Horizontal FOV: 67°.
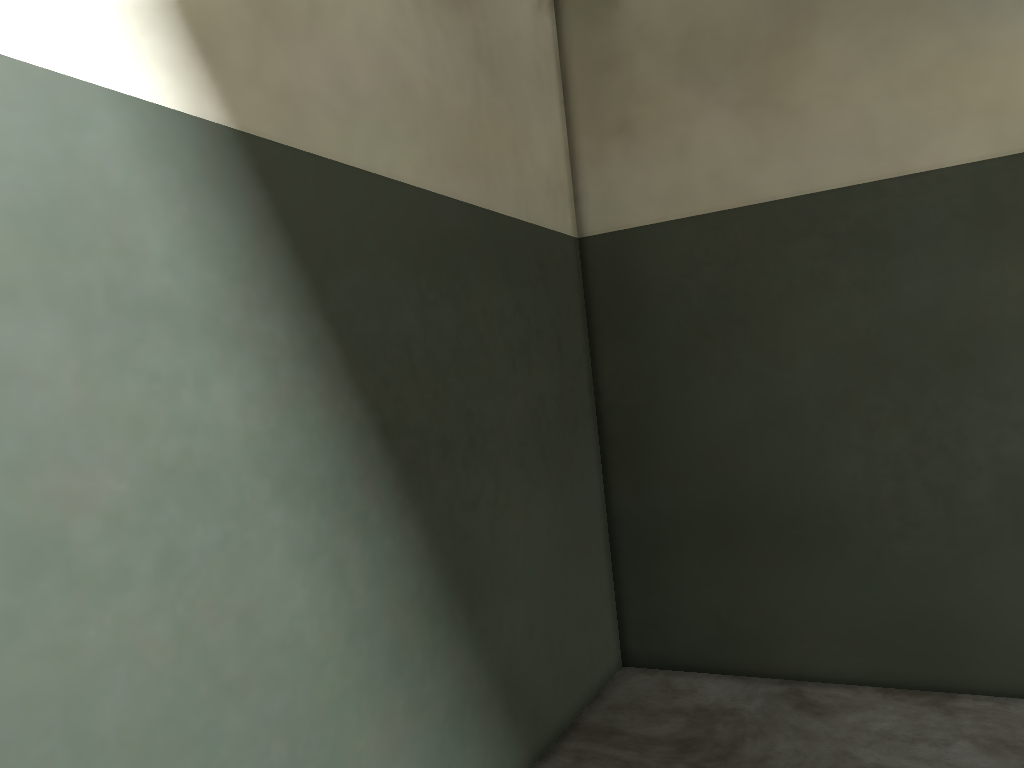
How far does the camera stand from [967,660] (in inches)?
63.99

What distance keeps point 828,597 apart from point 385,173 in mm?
1325

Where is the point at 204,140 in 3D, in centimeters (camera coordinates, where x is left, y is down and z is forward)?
(36.9, -29.2, 93.1)

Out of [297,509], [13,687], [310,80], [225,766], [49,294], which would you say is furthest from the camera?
[310,80]

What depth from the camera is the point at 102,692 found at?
2.479 feet

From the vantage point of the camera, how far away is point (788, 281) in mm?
1753

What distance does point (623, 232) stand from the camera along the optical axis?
1925mm

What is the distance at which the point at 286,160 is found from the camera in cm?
105.3

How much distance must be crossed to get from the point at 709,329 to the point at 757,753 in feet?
2.981

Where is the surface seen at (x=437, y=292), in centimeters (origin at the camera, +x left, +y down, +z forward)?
(13.1, -16.1, 136.2)

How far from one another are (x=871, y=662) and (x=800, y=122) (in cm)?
120.7

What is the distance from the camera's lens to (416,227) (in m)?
1.322

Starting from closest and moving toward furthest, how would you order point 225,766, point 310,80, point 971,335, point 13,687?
1. point 13,687
2. point 225,766
3. point 310,80
4. point 971,335

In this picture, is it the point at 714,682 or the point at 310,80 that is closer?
the point at 310,80

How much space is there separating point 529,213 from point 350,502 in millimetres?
880

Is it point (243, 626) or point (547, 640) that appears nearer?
point (243, 626)

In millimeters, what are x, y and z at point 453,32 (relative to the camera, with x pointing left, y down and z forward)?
(113, -682, 1503)

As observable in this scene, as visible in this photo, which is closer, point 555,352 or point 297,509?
point 297,509

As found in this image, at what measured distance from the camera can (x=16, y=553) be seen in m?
0.697

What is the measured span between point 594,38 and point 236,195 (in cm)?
128.1

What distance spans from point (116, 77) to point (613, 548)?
1527 millimetres

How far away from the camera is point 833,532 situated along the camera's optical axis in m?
1.734

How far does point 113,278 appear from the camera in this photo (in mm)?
807
